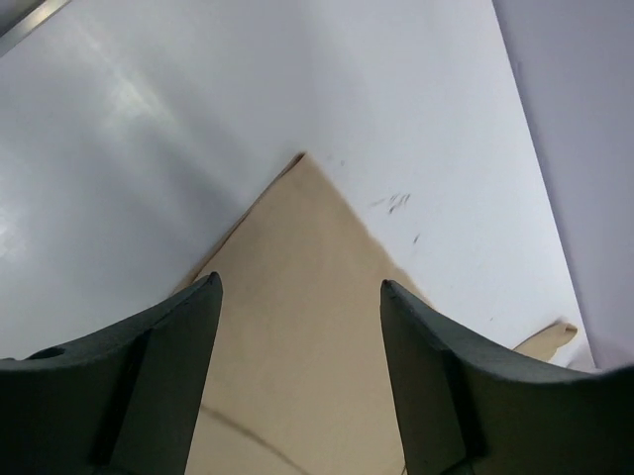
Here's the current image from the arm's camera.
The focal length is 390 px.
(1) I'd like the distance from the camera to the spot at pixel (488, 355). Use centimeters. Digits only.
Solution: 7.7
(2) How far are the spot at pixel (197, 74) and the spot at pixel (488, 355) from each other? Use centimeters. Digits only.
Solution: 22.5
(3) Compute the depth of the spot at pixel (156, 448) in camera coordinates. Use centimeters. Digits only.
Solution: 9.1
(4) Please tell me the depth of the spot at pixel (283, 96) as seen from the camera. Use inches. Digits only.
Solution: 10.4
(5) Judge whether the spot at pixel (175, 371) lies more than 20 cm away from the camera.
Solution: No
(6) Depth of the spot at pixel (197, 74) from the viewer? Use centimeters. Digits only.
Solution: 23.3
